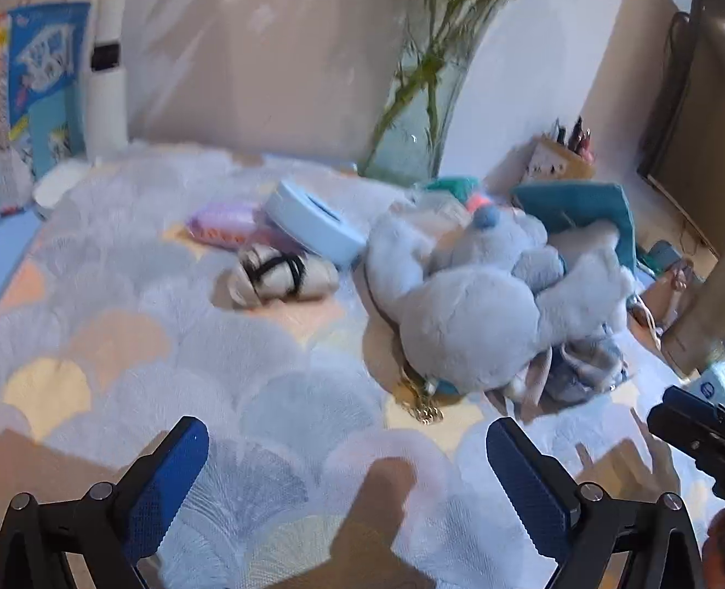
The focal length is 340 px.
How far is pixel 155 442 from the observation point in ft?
0.348

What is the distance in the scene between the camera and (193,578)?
74 millimetres

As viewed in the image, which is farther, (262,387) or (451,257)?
(451,257)

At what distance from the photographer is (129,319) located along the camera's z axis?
14.4 centimetres

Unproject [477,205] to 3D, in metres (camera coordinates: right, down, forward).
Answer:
(0.115, -0.091, 0.318)

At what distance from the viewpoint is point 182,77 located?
0.280 m

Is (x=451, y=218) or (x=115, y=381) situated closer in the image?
(x=115, y=381)

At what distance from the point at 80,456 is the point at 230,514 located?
0.069 meters

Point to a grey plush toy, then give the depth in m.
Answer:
(464,297), 0.149 m

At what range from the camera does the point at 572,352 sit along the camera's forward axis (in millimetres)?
157

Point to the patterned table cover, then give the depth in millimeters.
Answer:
(217, 352), 147 millimeters

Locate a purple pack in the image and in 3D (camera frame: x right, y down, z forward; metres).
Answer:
[228, 226], at (-0.082, -0.043, 0.194)

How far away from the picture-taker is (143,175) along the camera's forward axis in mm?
226

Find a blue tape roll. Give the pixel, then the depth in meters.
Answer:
(310,220), 0.178 meters

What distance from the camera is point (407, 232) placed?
0.218 metres

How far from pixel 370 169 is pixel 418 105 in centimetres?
9.0

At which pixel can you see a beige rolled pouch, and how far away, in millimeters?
(278, 275), 164 millimeters

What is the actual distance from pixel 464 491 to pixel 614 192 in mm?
208

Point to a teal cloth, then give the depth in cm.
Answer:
(579,204), 20.6 cm

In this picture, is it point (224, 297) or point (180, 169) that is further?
point (180, 169)

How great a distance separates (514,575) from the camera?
0.319ft

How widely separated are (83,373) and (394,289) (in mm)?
170

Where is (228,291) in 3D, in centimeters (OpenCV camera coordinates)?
(-7.4, -0.2, 17.8)
